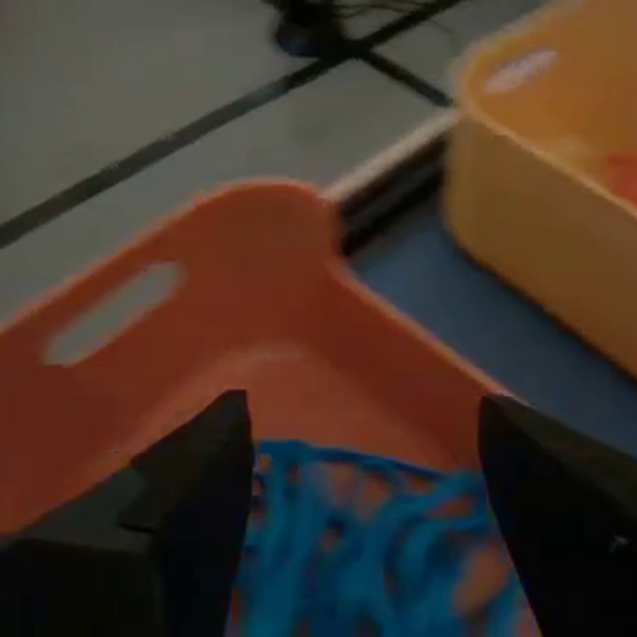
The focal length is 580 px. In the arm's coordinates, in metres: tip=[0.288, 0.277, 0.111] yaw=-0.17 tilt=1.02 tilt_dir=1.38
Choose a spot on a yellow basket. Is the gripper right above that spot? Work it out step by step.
Yellow basket: at (570, 98)
Going straight down, the gripper lands at: (342, 560)
Offset right in the image: about 0.123 m
Offset up in the image: about 0.228 m
Image right, in the arm's axes = (cos(yaw), sin(yaw)) = (cos(-0.17), sin(-0.17)) = (0.986, -0.169)
Image up, in the arm's axes = (-sin(yaw), cos(yaw)) = (0.169, 0.986)
Move = offset right * image right + offset up * image up = 0.123 * (0.986, -0.169) + 0.228 * (0.169, 0.986) = (0.160, 0.204) m
New position = tip + move = (0.288, 0.277) + (0.160, 0.204) = (0.448, 0.481) m
Length of the move = sqrt(0.160^2 + 0.204^2) = 0.259 m
Lined up (within 0.02 m)? 0.259 >= 0.02, so no
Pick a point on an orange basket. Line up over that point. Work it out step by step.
Orange basket: at (268, 326)
Going straight down, the gripper lands at: (342, 560)
Offset right in the image: about -0.029 m
Offset up in the image: about 0.090 m
Image right, in the arm's axes = (cos(yaw), sin(yaw)) = (cos(-0.17), sin(-0.17)) = (0.986, -0.169)
Image up, in the arm's axes = (-sin(yaw), cos(yaw)) = (0.169, 0.986)
Move = offset right * image right + offset up * image up = -0.029 * (0.986, -0.169) + 0.090 * (0.169, 0.986) = (-0.013, 0.094) m
New position = tip + move = (0.288, 0.277) + (-0.013, 0.094) = (0.275, 0.371) m
Length of the move = sqrt((-0.013)^2 + 0.094^2) = 0.095 m
Lined up before moving (within 0.02 m)? 0.095 >= 0.02, so no
